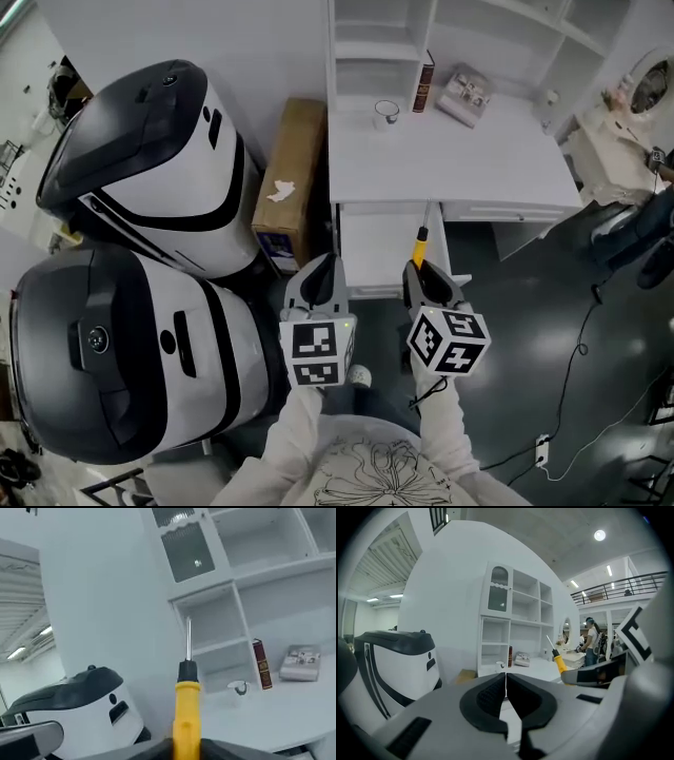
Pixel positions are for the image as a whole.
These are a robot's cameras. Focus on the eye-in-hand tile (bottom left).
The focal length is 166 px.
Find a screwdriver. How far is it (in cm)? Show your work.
Pixel: (183, 751)
Edges: (172, 734), (201, 734)
Apparent size = 201 - 172 = 29 px
Real size ≈ 1.9 cm
Distance from the camera = focal length * real size / apparent size = 166 * 1.9 / 29 = 10.9 cm
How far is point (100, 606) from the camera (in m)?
1.087
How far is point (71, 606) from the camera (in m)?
1.147
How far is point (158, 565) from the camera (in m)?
0.687
